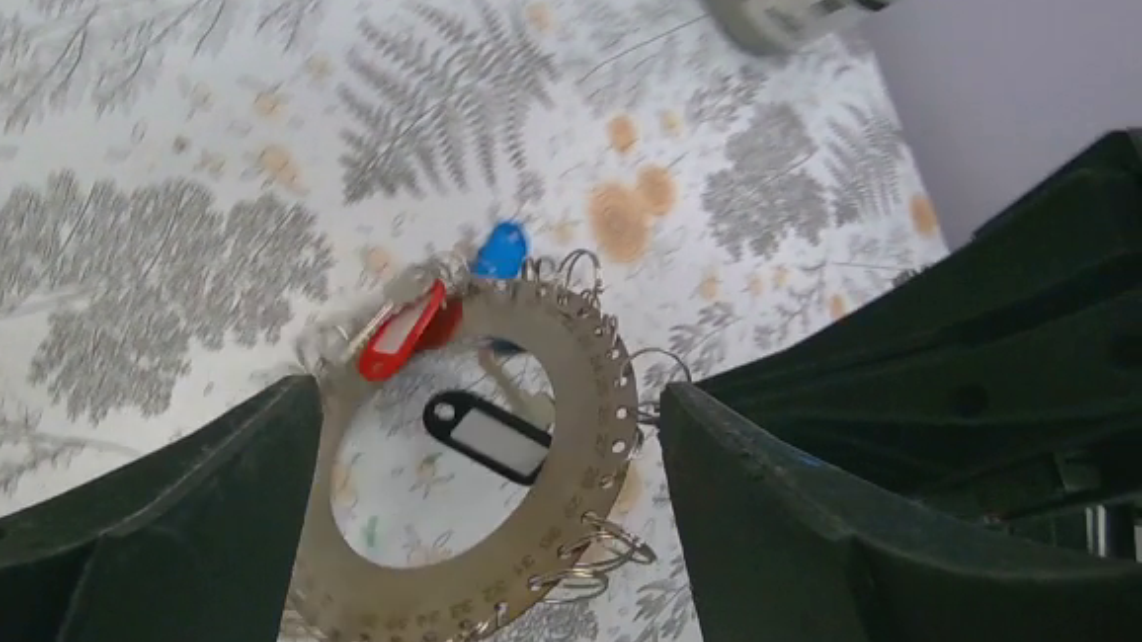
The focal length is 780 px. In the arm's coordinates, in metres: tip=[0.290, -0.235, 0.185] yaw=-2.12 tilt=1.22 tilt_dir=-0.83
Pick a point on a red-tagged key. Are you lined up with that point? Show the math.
Red-tagged key: pixel (394, 342)
Where the gripper would land if it went straight down: (209, 442)
Offset right in the picture ≈ 0.054 m
Offset up in the picture ≈ 0.038 m
Picture right, in the arm's axes = (cos(yaw), sin(yaw)) = (cos(-2.12), sin(-2.12)) = (-0.522, -0.853)
Picture up, in the arm's axes = (-sin(yaw), cos(yaw)) = (0.853, -0.522)
Move = offset right × picture right + offset up × picture up = 0.054 × (-0.522, -0.853) + 0.038 × (0.853, -0.522) = (0.004, -0.066) m
Target = tip + move = (0.290, -0.235) + (0.004, -0.066) = (0.294, -0.301) m
Distance to move = √(0.004² + (-0.066)²) = 0.066 m
Lined up (within 0.02 m)? 0.066 ≥ 0.02, so no
